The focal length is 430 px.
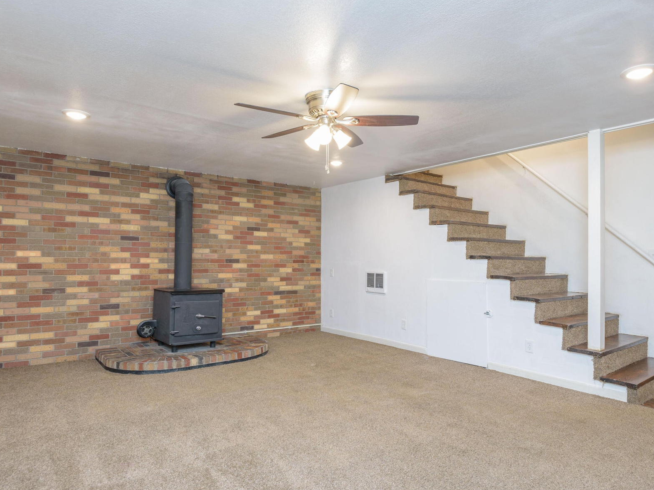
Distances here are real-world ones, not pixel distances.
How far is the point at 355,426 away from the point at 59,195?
3971 mm

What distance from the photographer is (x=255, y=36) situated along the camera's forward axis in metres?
2.18

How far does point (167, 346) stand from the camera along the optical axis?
485 centimetres

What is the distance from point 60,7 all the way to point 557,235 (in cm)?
474

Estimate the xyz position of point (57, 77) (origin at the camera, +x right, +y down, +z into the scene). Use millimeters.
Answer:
(-1609, -1008, 2740)

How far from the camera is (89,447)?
259 cm

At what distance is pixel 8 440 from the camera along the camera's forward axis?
2709 millimetres

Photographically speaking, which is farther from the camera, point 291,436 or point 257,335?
point 257,335

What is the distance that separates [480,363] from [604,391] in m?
1.19

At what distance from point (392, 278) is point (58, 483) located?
398 centimetres

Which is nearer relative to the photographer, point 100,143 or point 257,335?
point 100,143

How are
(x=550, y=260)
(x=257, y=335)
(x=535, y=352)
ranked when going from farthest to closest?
(x=257, y=335) → (x=550, y=260) → (x=535, y=352)

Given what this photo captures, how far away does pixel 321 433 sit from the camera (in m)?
2.71

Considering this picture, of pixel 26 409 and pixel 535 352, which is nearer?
pixel 26 409

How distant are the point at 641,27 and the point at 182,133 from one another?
330 cm

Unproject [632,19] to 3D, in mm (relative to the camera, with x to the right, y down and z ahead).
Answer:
(1376, -1016, 1898)

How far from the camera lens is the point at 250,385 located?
12.5 ft

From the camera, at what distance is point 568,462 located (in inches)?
88.3

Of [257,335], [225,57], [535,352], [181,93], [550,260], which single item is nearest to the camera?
[225,57]

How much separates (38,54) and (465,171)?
469 cm

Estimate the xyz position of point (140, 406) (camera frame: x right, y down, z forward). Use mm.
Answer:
(-1374, 1201, 3280)

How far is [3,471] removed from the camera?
231 centimetres

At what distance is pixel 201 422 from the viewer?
116 inches
